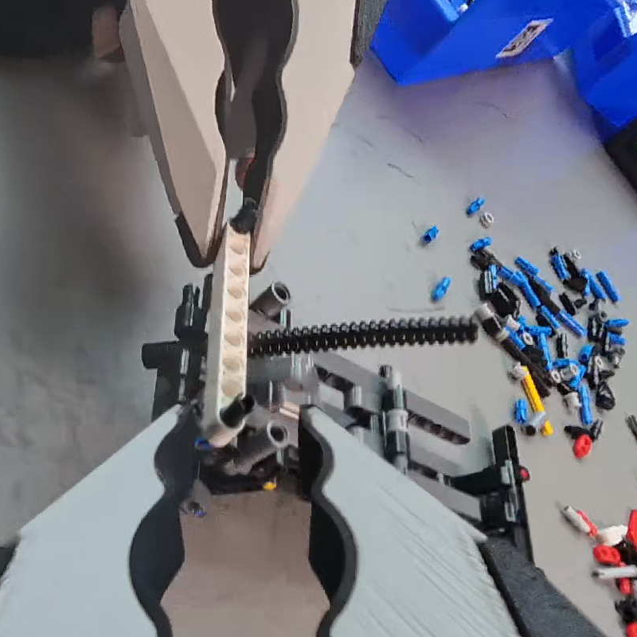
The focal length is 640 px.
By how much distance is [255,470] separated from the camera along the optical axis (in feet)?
0.58

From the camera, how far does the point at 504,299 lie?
0.38 m

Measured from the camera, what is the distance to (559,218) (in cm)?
49.5

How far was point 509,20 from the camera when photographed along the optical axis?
1.537ft

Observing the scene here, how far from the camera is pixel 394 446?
0.21m

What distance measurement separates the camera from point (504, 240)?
43.4 centimetres

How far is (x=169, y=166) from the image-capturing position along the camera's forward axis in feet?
0.61

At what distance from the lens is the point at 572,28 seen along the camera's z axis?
599mm
